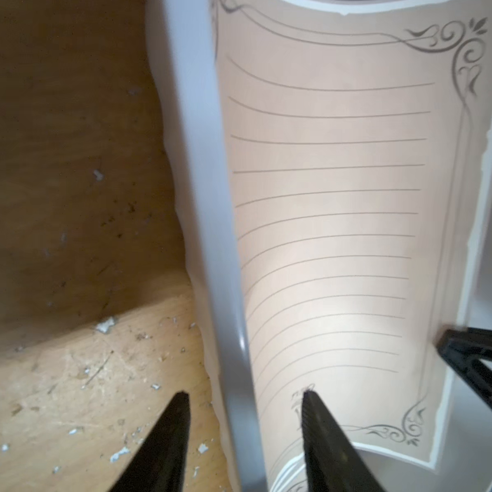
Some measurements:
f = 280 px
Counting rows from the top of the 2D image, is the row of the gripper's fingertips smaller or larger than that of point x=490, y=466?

smaller

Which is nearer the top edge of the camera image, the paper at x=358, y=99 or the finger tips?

the paper at x=358, y=99

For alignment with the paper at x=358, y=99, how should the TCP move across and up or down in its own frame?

right: 5.8 centimetres, then up: 8.8 centimetres

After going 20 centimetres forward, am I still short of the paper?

no

